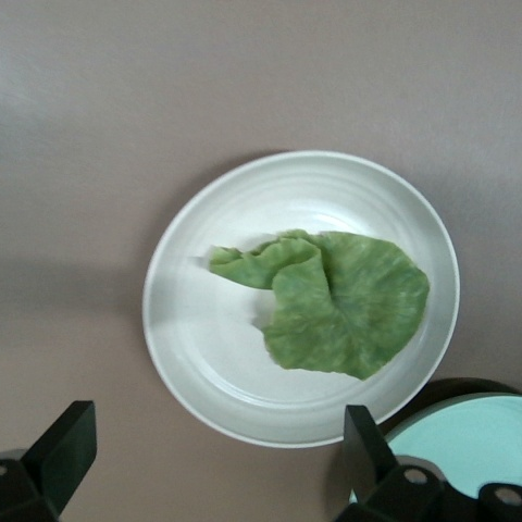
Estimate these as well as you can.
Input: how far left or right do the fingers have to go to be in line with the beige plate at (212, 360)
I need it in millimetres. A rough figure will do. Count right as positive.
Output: -13
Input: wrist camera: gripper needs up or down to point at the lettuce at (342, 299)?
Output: up
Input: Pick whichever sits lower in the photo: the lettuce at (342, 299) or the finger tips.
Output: The finger tips
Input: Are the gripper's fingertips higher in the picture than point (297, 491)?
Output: Yes
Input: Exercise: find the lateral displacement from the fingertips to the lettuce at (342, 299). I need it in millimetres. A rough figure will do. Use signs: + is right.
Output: 71
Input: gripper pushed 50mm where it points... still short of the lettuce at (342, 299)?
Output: Yes
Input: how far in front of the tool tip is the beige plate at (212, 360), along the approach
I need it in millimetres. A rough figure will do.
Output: 120
